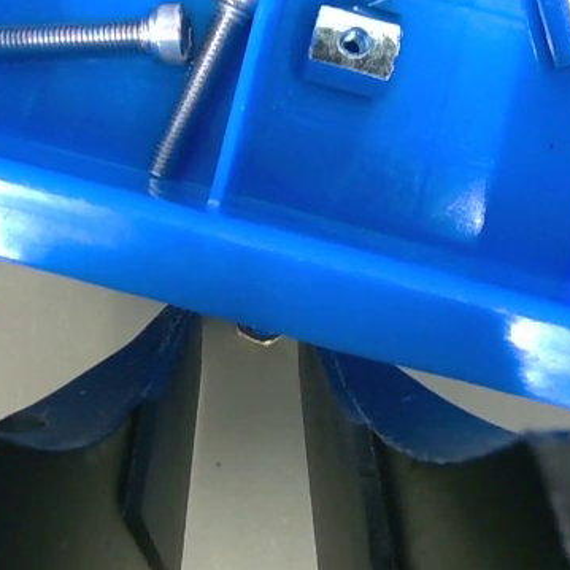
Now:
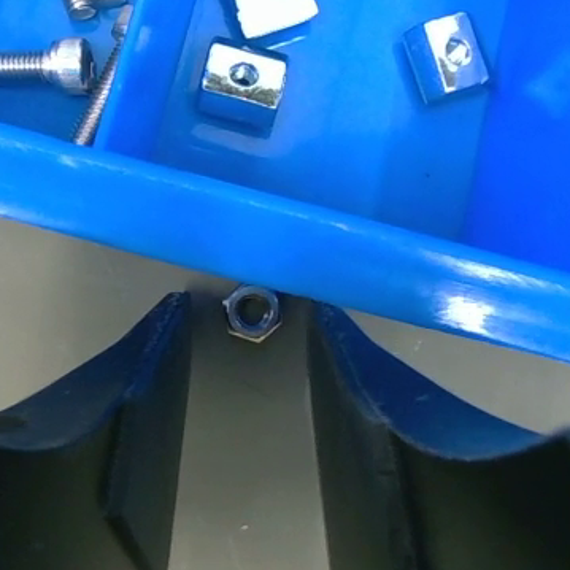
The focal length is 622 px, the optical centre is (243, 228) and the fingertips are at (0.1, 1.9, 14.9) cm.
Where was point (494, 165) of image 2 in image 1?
out of view
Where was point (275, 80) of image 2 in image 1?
[388, 46]
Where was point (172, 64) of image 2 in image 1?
[276, 27]
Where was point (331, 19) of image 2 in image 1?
out of view
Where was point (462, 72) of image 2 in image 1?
out of view
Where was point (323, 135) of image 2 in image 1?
[437, 107]
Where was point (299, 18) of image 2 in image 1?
out of view
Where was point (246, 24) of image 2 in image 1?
out of view
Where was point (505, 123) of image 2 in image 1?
out of view
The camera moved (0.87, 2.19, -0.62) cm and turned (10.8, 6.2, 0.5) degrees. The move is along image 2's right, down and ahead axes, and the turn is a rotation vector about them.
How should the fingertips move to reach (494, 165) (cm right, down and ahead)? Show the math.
Same point in image 1: out of view, so can't triangulate
Estimated depth ≈ 14.9 cm
Right of the camera = (x - centre x) × depth / focal length = (494 - 243) × 14.9 / 622 = 6.0 cm
Down from the camera = (y - centre y) × depth / focal length = (165 - 228) × 14.9 / 622 = -1.5 cm
From the fingertips = (right, down, depth) - fingertips = (6.0, -1.5, 14.9) - (0.1, 1.9, 14.9) = (5.9, -3.4, 0.0) cm
Would the fingertips close on that exact spot? no
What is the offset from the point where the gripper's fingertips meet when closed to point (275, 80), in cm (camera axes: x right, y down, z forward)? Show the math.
Same point in image 1: (388, 46)
Lens distortion: small
Without the rotation = (388, 46) rotated by (-10.8, -6.2, -0.5) degrees = (313, 169)
Shift in y = 169 - 80 = 89 px
Pixels from centre = 169 - 228 = -59 px
Depth = (focal length × move down - pixels from centre × move ahead) / shift = (622 × 2.19 - (-59) × (-0.62)) / 89 = (1362.18 - 36.58) / 89 = 1325.6 / 89 = 14.9 cm
Right of the camera = (x - centre x) × depth / focal length = (275 - 243) × 14.9 / 622 = 0.8 cm
Down from the camera = (y - centre y) × depth / focal length = (80 - 228) × 14.9 / 622 = -3.5 cm
From the fingertips = (right, down, depth) - fingertips = (0.8, -3.5, 14.9) - (0.1, 1.9, 14.9) = (0.7, -5.4, 0.0) cm
Would the fingertips close on that exact spot? no
